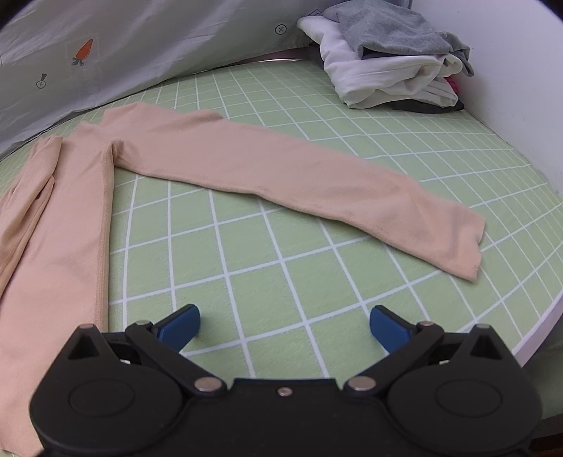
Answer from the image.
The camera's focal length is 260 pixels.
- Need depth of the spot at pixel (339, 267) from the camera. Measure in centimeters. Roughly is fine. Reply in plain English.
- Along the camera's viewing axis, the spot at pixel (339, 267) is 17 centimeters out.
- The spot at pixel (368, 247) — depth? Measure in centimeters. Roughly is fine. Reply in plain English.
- The spot at pixel (368, 247) lies at roughly 18 centimeters from the camera.
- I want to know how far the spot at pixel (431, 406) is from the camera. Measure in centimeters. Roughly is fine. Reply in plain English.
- In this image, the depth of the spot at pixel (431, 406) is roughly 4 centimeters.
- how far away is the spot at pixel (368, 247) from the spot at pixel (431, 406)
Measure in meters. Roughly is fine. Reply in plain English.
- The real-world distance between the spot at pixel (431, 406) and the spot at pixel (368, 247) is approximately 0.15 meters.
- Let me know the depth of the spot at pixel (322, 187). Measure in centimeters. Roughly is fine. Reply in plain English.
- The camera sees the spot at pixel (322, 187) at a depth of 22 centimeters.
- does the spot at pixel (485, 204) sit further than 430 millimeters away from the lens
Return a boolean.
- false
